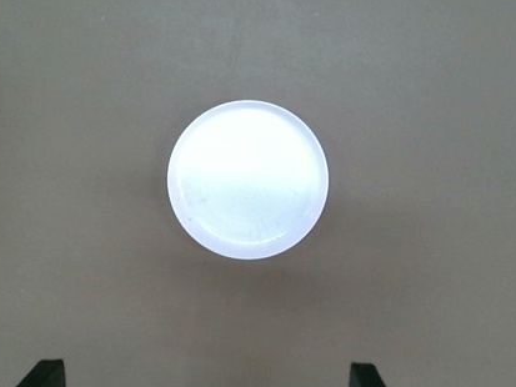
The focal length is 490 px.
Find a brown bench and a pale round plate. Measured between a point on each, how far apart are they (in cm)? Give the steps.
Brown bench: pixel (491, 85), depth ~ 54.4 cm
Pale round plate: pixel (248, 180), depth ~ 57.0 cm
Gap across the image ~ 29.6 cm
Depth gap = 57.0 - 54.4 = 2.6 cm
Straight-line distance = sqrt(gap across the image**2 + depth gap**2) = sqrt(29.6**2 + 2.6**2) = 29.7 cm
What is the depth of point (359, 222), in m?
0.58
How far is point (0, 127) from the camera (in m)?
0.58
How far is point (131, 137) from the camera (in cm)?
57.3
